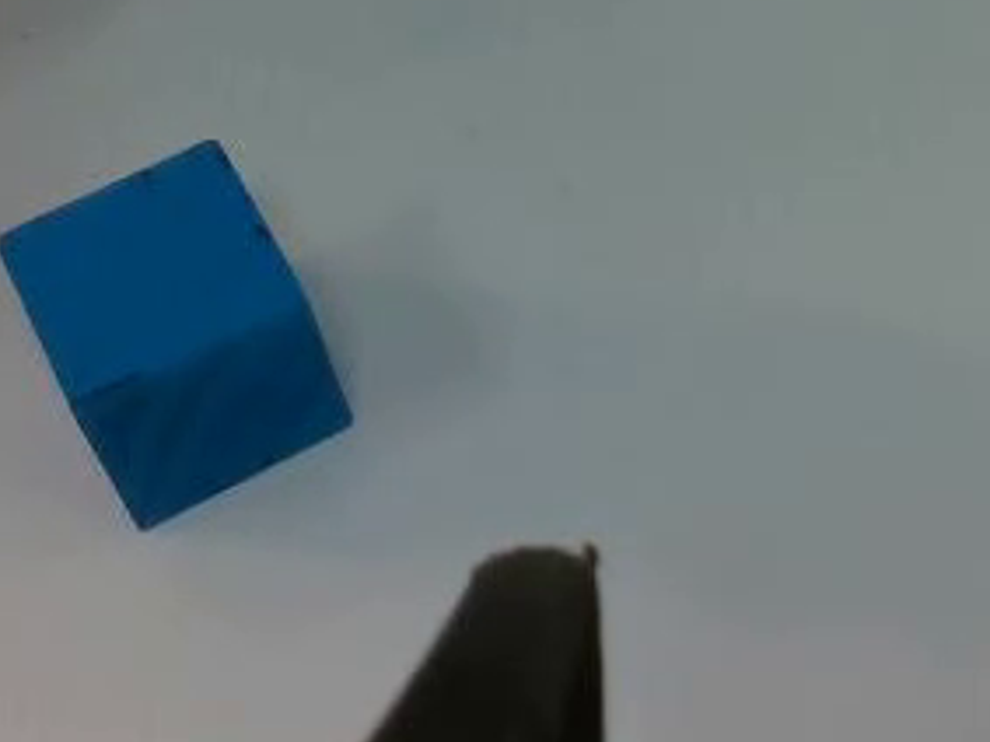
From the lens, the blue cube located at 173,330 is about 16.4 inches away.
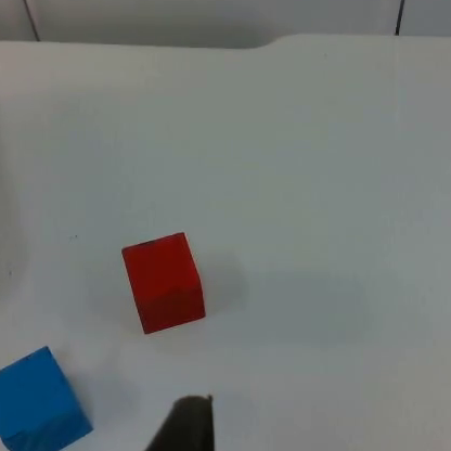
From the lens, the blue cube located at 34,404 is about 16.5 inches away.
